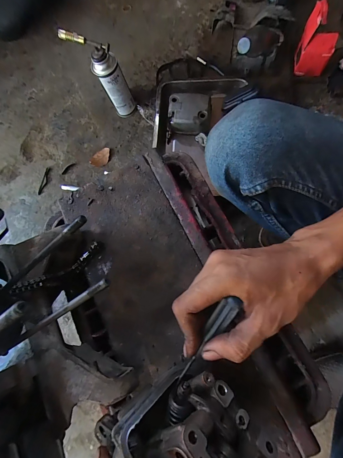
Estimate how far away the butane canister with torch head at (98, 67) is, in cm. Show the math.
Edges: (58, 28), (128, 116)
True size ≈ 30.2 cm
Size in pixels = √((128 − 58)² + (116 − 28)²) = 112 px
Focal length ≈ 230 px
Depth = focal length × true size ÷ size in pixels = 230 × 30.2 ÷ 112 = 62.0 cm
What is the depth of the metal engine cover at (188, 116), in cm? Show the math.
Edges: (167, 114), (210, 114)
True size ≈ 11.9 cm
Size in pixels = 210 − 167 = 43 px
Depth = focal length × true size ÷ size in pixels = 230 × 11.9 ÷ 43 = 63.7 cm
